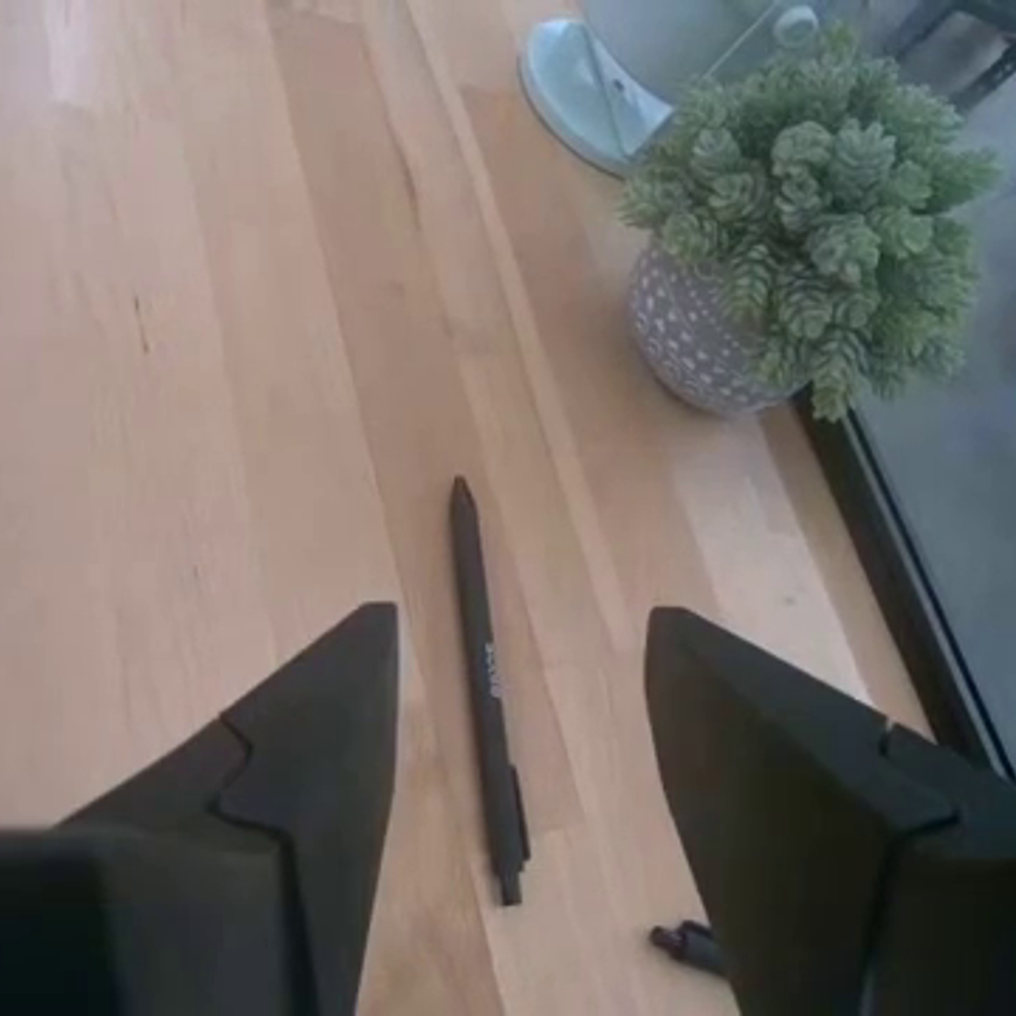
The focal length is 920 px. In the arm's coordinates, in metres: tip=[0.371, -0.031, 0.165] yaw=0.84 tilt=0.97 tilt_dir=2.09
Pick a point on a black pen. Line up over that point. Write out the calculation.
Black pen: at (484, 687)
Where the gripper would land: (211, 878)
Offset right in the picture ≈ 0.081 m
Offset up in the picture ≈ 0.064 m
Picture right, in the arm's axes = (cos(yaw), sin(yaw)) = (cos(0.84), sin(0.84)) = (0.667, 0.745)
Picture up, in the arm's axes = (-sin(yaw), cos(yaw)) = (-0.745, 0.667)
Move = offset right × picture right + offset up × picture up = 0.081 × (0.667, 0.745) + 0.064 × (-0.745, 0.667) = (0.006, 0.103) m
Goal = tip + move = (0.371, -0.031) + (0.006, 0.103) = (0.377, 0.072) m
Length of the move = √(0.006² + 0.103²) = 0.103 m
Lined up to begin with (within 0.02 m)? 0.103 ≥ 0.02, so no
